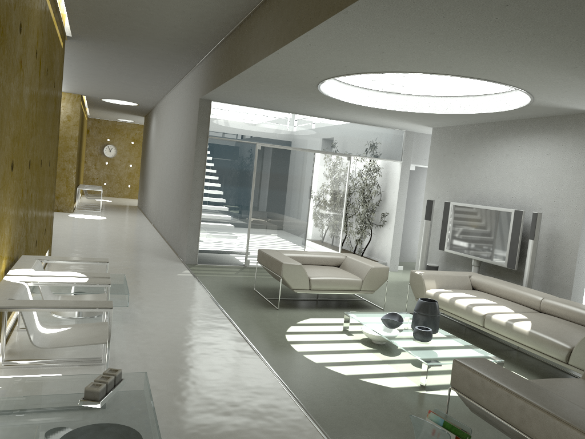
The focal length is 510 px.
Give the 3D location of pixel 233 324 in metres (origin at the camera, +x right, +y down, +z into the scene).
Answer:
(-0.61, 1.09, 5.25)

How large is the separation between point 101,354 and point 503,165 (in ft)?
19.0

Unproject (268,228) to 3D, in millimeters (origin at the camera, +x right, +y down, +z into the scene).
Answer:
(-410, 153, 8755)

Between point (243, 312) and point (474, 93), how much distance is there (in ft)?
13.8

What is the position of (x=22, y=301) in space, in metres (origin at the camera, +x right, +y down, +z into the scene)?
(-1.62, 0.49, 3.04)

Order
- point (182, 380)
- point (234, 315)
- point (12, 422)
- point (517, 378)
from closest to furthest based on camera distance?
1. point (12, 422)
2. point (517, 378)
3. point (182, 380)
4. point (234, 315)

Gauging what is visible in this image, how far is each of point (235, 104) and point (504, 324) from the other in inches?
213

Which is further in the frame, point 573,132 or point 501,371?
point 573,132

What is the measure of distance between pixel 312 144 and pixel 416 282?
3537mm

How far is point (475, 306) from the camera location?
5.41 metres

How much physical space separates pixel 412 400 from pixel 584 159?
3943 mm

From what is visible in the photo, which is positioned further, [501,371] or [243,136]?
[243,136]

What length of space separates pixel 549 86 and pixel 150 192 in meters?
11.8

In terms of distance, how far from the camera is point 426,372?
13.4 feet

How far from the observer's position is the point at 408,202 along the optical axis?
9.96m

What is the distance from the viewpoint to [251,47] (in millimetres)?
5422

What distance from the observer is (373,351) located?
4860mm

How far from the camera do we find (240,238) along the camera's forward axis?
8.64 metres

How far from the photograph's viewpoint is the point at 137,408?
262 centimetres

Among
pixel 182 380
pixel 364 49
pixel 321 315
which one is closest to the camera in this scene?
pixel 182 380

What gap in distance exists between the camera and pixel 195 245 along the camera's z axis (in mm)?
8377

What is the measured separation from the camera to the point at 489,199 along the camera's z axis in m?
7.39

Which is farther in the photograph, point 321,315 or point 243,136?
point 243,136
